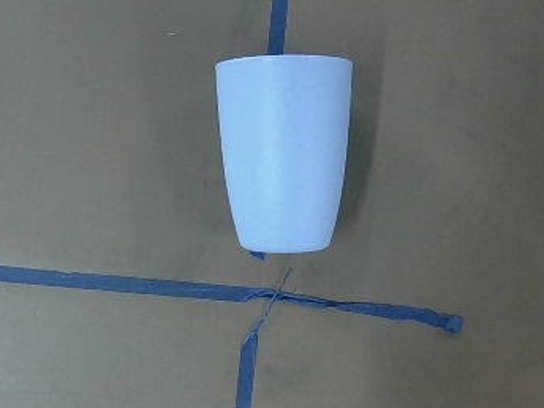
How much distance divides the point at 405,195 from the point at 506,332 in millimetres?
111

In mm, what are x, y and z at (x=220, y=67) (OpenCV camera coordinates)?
(-29, -77, 423)

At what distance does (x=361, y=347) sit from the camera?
46.9 centimetres

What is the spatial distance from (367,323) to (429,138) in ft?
0.409

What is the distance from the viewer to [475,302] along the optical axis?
477mm

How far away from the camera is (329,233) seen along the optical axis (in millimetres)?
431

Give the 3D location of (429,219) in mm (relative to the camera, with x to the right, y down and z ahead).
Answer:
(101, 10, 477)

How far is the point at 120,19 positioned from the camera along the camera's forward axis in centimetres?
46.4

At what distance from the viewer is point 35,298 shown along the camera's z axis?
0.451 m

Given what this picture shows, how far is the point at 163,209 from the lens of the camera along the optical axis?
462 millimetres

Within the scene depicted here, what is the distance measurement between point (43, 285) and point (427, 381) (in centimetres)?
25.3

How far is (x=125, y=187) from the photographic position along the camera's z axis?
0.460m

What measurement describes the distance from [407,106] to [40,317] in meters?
0.268

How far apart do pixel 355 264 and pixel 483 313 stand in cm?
8.9

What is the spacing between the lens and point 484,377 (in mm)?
476

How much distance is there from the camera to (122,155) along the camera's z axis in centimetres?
46.1

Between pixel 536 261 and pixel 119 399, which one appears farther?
pixel 536 261

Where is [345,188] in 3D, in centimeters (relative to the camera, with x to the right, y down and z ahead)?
(4.7, -0.9, 47.4)

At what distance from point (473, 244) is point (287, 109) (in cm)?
16.1

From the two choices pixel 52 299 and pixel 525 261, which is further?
pixel 525 261
